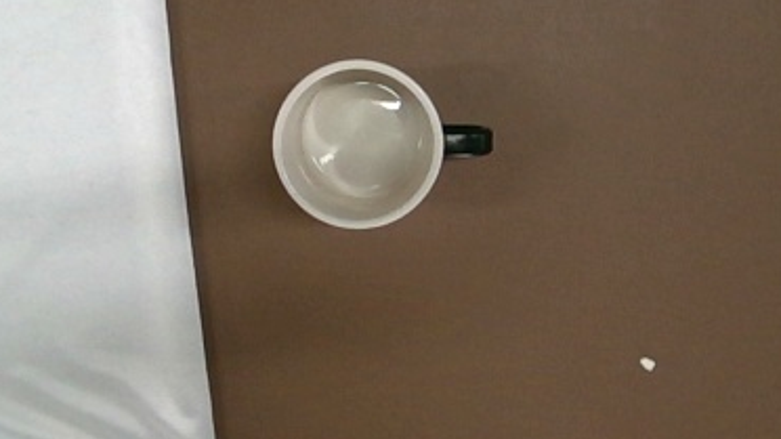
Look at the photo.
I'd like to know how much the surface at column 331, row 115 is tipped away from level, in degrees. 6
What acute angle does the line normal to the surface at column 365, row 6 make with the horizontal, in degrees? 90
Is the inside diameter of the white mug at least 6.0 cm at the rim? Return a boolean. true
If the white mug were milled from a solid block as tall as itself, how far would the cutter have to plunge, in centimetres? 8.0
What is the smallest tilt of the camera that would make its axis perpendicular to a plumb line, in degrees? 80
